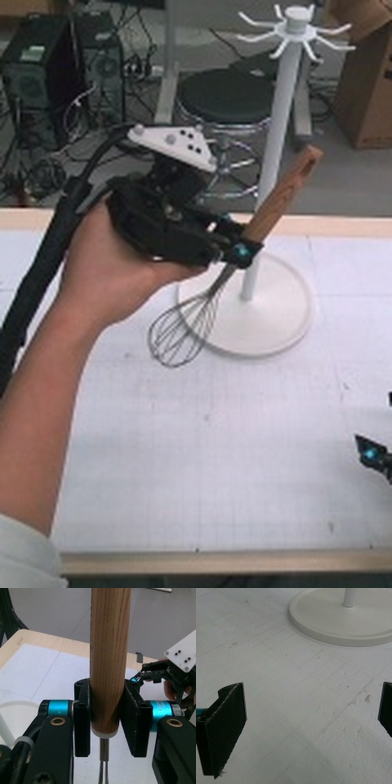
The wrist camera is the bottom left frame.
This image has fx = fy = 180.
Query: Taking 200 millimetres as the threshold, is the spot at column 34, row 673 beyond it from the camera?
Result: yes
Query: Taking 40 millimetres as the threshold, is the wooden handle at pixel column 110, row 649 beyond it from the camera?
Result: yes
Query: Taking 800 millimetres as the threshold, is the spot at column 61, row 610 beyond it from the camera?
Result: yes
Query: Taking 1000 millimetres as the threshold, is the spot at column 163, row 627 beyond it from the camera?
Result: yes
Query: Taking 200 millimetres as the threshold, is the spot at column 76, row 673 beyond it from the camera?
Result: yes
